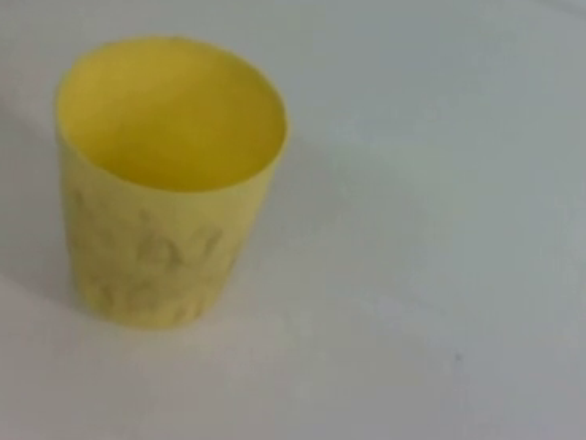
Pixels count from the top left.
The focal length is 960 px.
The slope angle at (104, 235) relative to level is 82°.
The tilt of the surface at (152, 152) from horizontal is 82°.
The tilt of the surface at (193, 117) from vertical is 6°.
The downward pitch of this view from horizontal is 47°.
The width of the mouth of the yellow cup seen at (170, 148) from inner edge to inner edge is 7 centimeters.
